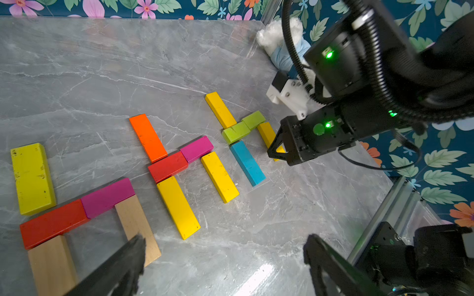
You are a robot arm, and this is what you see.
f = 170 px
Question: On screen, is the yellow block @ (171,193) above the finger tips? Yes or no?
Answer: Yes

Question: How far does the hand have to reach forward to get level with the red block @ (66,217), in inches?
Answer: 3.5 in

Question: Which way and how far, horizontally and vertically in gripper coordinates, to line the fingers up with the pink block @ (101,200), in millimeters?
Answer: Left by 178 mm and down by 77 mm

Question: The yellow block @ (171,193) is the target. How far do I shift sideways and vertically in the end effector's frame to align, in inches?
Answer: Left by 3.6 in and down by 3.6 in

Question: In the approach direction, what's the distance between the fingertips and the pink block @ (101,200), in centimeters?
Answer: 11.3 cm

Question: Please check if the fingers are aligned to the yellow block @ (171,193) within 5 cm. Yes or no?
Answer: No

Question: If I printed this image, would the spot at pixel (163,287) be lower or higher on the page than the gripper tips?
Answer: Lower

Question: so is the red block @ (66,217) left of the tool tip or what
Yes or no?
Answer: Yes

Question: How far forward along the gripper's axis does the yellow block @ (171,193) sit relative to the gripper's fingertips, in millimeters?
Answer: 144 mm

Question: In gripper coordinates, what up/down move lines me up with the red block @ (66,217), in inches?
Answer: Down by 3.2 in

